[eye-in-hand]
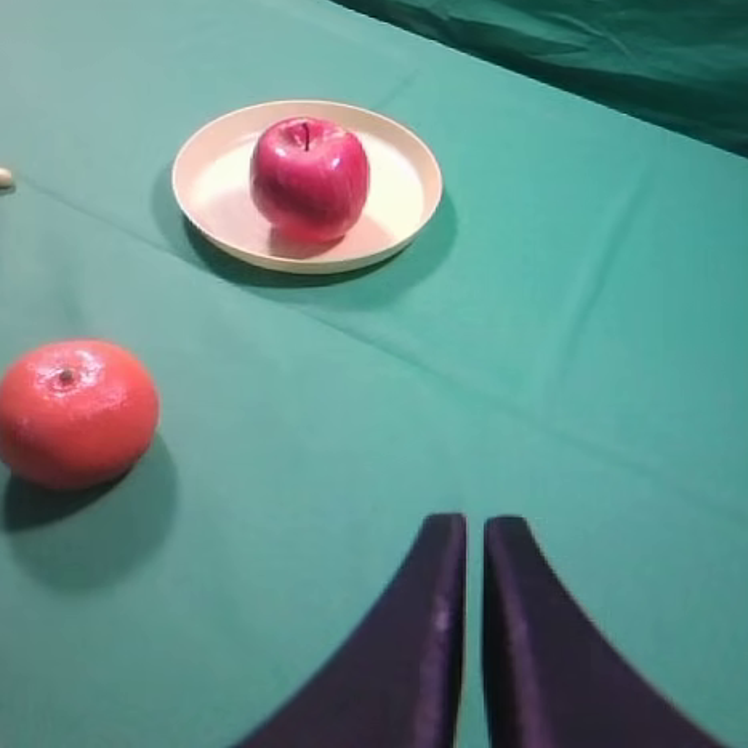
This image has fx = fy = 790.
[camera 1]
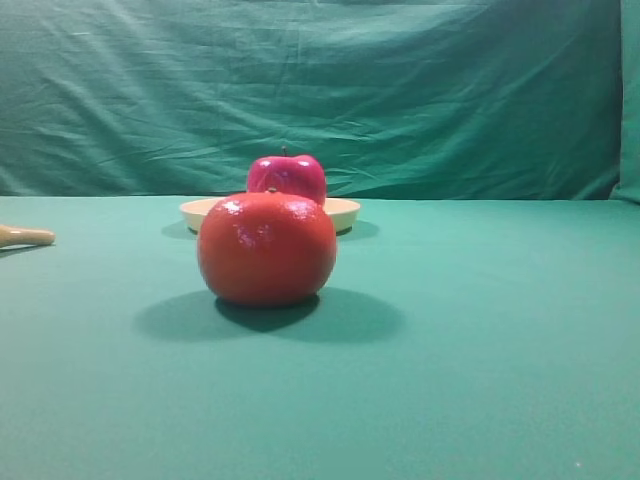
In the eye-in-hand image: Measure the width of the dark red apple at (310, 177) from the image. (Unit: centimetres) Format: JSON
{"value_cm": 7.5}
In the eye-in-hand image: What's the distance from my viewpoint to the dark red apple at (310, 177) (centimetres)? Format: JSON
{"value_cm": 48.4}
